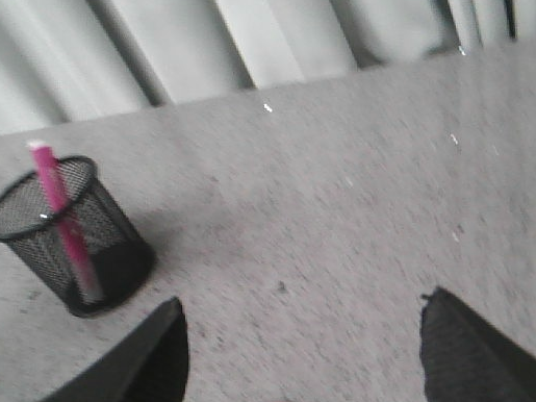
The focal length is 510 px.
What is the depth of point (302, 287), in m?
0.372
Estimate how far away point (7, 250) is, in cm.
52.2
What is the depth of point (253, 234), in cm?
43.3
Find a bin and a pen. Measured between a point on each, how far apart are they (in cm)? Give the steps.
Bin: pixel (97, 242), depth ≈ 40.2 cm
Pen: pixel (49, 180), depth ≈ 38.7 cm
Gap in the image plane ≈ 5.6 cm
Depth gap = 40.2 - 38.7 = 1.5 cm
Straight-line distance = √(gap in the image plane² + depth gap²) = √(5.6² + 1.5²) = 5.8 cm
